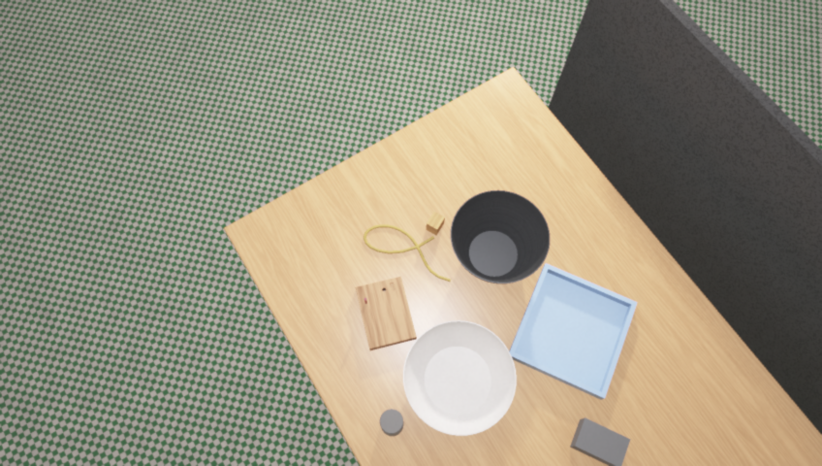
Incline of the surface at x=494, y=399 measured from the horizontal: 45 deg
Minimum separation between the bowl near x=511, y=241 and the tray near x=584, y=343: 32 mm
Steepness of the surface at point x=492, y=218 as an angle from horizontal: 63 deg
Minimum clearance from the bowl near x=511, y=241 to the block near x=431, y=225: 40 mm
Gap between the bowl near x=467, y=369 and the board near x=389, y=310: 21 mm
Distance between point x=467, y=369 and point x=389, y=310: 165 mm
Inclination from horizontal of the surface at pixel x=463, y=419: 44 deg
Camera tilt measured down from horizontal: 69 deg
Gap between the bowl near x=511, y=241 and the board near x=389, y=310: 108 mm
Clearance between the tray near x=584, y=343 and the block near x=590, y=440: 44 mm
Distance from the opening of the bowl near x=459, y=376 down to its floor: 39 mm
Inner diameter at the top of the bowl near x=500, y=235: 164 mm
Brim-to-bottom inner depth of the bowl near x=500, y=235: 89 mm
